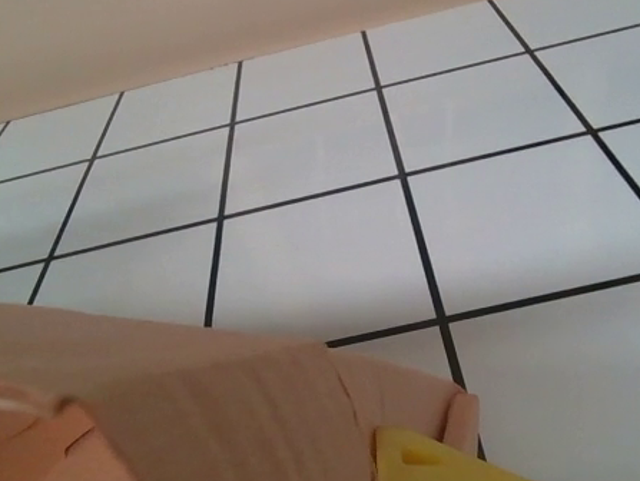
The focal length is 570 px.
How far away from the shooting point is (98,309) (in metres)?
0.28

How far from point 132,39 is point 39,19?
71 mm

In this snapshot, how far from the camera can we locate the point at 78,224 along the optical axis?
34.1 cm

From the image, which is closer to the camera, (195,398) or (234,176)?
(195,398)

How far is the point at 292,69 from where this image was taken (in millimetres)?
424

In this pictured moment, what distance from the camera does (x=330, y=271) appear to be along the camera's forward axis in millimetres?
258

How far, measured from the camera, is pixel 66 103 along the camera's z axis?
0.48 m

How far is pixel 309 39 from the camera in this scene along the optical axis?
0.46 meters

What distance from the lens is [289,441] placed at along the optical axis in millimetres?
59

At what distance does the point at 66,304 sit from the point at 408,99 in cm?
22.6

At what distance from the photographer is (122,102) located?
455mm

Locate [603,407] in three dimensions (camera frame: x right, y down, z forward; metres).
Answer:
(0.093, 0.055, 0.177)

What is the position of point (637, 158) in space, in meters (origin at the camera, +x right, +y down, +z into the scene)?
(0.151, -0.039, 0.259)

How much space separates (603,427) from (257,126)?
274mm

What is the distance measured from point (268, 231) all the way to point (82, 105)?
0.27 m

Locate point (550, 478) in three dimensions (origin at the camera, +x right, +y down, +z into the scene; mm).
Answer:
(70, 73, 165)

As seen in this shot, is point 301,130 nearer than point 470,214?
No

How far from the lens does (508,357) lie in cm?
20.1

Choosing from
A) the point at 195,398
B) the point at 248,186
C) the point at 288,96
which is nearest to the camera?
the point at 195,398

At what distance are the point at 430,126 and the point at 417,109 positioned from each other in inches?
0.86

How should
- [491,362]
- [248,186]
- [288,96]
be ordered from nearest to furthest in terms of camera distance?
[491,362], [248,186], [288,96]

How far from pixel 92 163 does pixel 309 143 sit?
156 mm

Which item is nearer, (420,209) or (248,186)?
(420,209)
